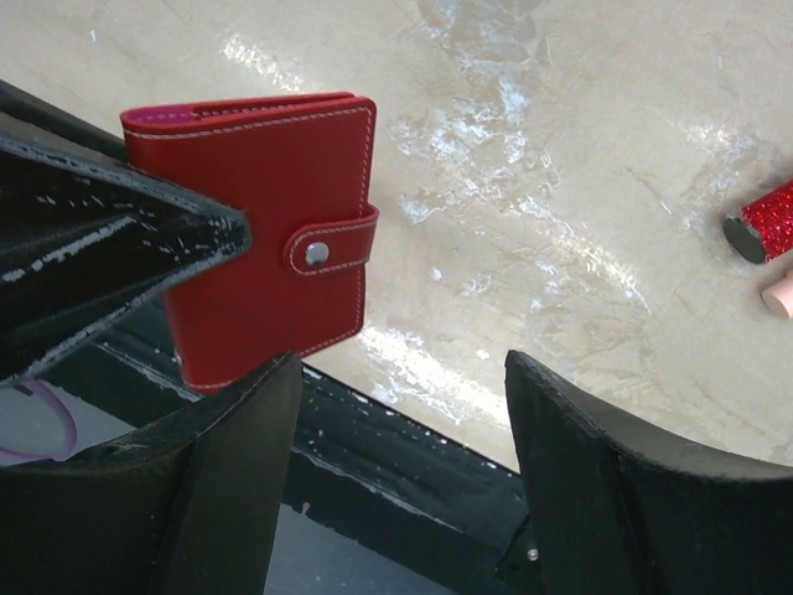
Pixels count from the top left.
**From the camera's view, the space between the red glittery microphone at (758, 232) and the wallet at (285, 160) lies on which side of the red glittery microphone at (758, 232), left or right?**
left

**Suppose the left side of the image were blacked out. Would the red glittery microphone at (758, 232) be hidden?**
no

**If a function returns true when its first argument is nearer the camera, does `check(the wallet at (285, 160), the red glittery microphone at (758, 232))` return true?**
yes

